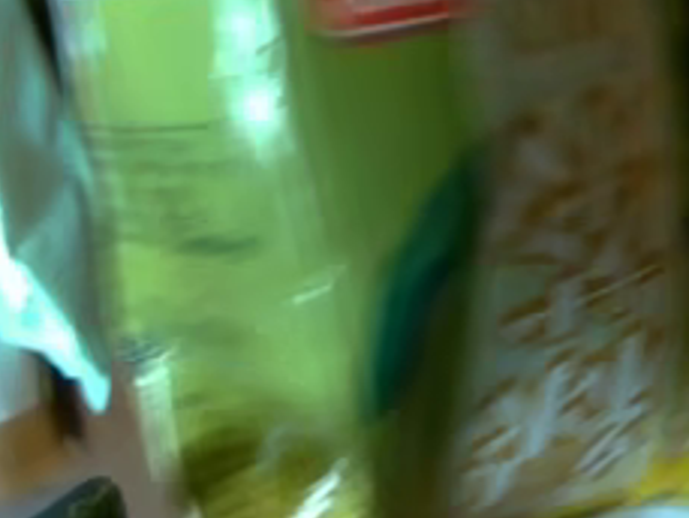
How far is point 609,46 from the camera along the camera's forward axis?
3.38 inches

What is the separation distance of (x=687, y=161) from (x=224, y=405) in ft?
0.169

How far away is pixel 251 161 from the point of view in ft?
0.248

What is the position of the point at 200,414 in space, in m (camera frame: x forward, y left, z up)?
(0.089, 0.012, -0.013)

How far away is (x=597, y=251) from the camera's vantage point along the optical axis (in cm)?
9.0

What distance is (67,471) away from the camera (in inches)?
14.94

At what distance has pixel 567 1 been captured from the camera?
0.271ft

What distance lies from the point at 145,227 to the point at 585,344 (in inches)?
1.65

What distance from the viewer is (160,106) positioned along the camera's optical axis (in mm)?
78

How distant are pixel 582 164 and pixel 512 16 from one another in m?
0.015

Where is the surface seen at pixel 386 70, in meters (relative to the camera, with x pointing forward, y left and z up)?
(0.075, -0.003, 0.015)

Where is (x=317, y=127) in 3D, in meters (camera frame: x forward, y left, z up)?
(0.074, 0.002, 0.010)

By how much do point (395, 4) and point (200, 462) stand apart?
0.045 meters

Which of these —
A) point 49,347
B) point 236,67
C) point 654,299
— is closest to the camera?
point 236,67

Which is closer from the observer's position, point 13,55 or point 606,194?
point 606,194

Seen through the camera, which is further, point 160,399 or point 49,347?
point 49,347

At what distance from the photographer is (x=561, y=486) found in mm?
98

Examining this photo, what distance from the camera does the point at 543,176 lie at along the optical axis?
0.277ft

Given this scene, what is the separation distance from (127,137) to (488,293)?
3.3 centimetres

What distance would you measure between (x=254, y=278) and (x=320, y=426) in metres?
0.014

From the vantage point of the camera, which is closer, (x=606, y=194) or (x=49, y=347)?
(x=606, y=194)

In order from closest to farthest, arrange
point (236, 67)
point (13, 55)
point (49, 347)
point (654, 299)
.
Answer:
point (236, 67) → point (654, 299) → point (13, 55) → point (49, 347)

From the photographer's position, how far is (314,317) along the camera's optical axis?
0.260 feet
